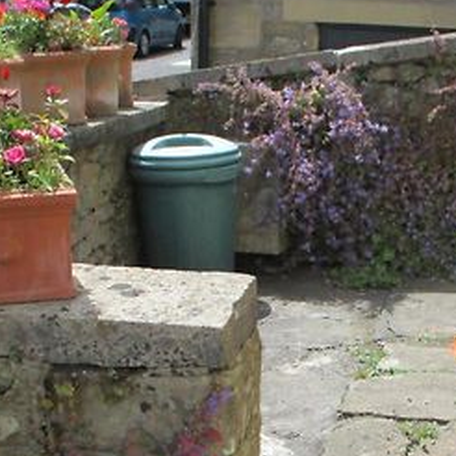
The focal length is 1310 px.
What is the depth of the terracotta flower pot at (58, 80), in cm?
553.1
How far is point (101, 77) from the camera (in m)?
6.09
